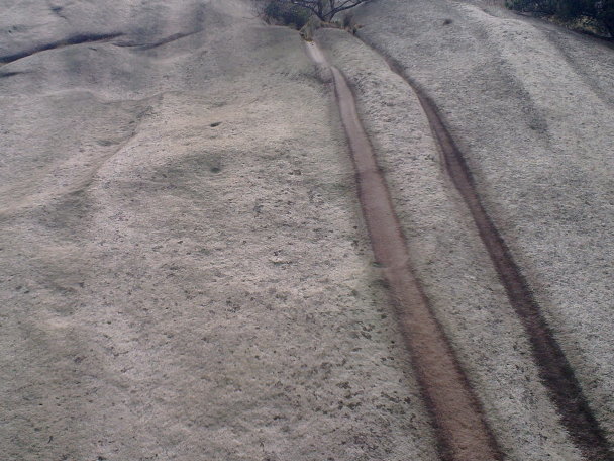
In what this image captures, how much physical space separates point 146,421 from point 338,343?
83.9 inches

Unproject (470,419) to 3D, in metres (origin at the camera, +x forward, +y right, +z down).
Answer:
(5.03, 1.49, 1.77)

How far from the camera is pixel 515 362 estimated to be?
18.0 feet

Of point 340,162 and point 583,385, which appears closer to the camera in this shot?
point 583,385

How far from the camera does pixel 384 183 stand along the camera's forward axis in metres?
7.11

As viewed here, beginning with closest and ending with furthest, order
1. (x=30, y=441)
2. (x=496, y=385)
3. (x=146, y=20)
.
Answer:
1. (x=30, y=441)
2. (x=496, y=385)
3. (x=146, y=20)

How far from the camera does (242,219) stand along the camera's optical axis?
254 inches

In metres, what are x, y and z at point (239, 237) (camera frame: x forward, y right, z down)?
(6.25, -0.91, 0.08)

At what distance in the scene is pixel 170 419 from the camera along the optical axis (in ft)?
15.3

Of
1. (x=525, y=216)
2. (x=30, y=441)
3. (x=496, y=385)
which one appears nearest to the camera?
(x=30, y=441)

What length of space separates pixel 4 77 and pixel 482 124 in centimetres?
900

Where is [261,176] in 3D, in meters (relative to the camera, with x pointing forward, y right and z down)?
(7.01, -0.71, -0.81)

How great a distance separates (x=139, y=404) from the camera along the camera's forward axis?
4735 mm

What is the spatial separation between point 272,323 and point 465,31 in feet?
24.9

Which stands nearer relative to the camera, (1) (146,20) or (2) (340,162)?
(2) (340,162)

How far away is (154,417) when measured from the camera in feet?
15.3

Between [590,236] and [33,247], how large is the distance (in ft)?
23.2

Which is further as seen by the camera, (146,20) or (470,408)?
(146,20)

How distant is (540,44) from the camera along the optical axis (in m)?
9.42

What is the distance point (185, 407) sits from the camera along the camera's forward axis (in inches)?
187

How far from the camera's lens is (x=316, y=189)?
22.8 feet

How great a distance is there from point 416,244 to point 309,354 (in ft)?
6.88

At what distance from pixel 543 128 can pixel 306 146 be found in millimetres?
3575
